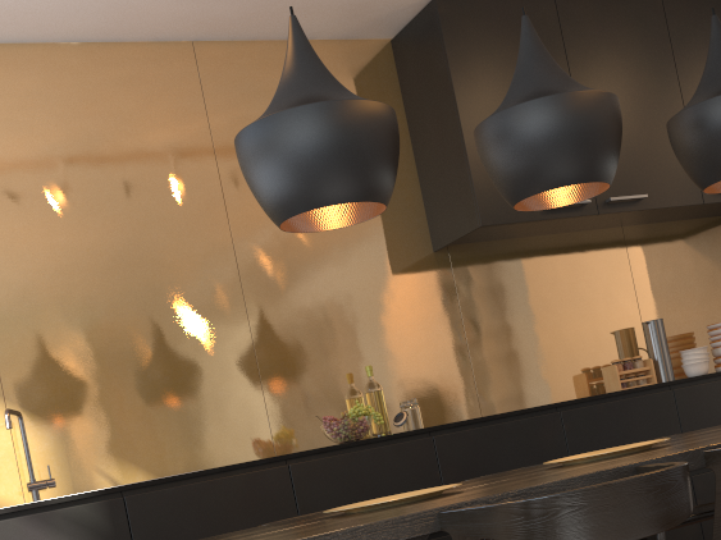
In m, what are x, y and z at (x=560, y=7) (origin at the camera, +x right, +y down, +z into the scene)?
(0.95, -1.23, 5.57)

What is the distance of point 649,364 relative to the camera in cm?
569

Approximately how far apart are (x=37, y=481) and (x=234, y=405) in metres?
0.92

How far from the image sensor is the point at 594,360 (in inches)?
227

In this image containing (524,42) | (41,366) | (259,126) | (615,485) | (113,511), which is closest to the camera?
(615,485)

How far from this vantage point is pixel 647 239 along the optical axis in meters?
6.08

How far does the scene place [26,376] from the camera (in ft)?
15.2

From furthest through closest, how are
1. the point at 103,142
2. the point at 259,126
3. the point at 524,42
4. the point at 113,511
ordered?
the point at 103,142, the point at 113,511, the point at 524,42, the point at 259,126

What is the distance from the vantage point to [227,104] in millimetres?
5284

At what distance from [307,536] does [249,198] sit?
10.7 ft

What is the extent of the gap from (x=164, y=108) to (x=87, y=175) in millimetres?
474

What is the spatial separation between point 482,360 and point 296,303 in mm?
980

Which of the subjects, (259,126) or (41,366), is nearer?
(259,126)

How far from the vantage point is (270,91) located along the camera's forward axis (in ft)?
17.7

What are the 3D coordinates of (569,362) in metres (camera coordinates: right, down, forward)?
(1.06, 0.47, 5.70)

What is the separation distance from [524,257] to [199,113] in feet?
5.69

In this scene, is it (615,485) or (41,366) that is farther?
(41,366)

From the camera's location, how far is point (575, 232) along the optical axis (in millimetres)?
5901

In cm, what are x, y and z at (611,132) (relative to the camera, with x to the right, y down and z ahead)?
(67, -36, 308)

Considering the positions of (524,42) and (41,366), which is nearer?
(524,42)

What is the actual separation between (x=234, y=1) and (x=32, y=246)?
132 cm

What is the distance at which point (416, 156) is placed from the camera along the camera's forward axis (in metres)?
5.59

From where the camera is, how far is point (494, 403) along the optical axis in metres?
5.48
